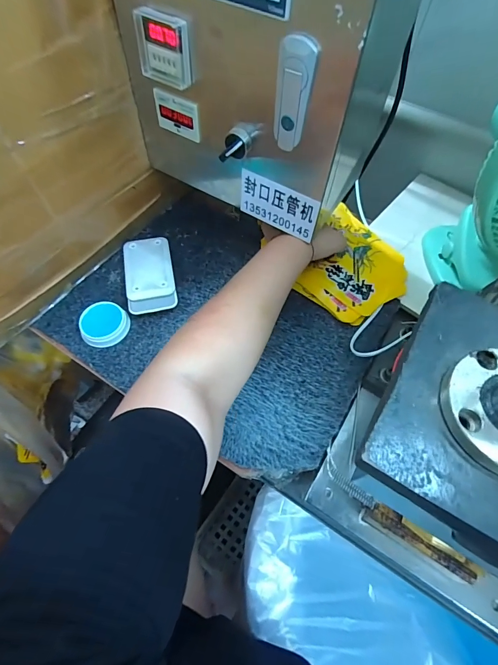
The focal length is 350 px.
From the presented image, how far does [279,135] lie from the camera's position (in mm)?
333

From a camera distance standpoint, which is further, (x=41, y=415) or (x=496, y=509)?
(x=41, y=415)

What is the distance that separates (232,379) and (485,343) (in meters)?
0.229

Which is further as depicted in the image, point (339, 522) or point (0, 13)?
point (339, 522)

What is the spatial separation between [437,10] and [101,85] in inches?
18.75

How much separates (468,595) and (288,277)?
367 millimetres

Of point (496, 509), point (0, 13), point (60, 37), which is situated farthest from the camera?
point (60, 37)

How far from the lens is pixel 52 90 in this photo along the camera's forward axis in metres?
0.327

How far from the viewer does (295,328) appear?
0.481m

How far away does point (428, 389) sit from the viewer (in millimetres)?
154

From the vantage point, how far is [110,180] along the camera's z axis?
1.442 feet

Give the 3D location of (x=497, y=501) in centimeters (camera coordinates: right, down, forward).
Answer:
(9.4, 6.4, 13.2)

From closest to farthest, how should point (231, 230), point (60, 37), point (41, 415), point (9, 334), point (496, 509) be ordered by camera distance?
point (496, 509)
point (60, 37)
point (9, 334)
point (231, 230)
point (41, 415)

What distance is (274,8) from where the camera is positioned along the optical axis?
26.1cm

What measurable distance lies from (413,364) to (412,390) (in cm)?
1.2

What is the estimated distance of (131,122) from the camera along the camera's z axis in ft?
1.372

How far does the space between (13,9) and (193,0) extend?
141 millimetres

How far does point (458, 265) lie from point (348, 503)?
36.0 cm

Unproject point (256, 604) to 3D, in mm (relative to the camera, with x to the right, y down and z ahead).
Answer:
(10, 352, 455)

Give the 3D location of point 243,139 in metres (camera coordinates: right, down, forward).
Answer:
(-0.005, -0.196, 0.356)

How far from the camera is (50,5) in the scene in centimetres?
29.3

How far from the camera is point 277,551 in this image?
0.476m

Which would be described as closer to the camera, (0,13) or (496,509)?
(496,509)
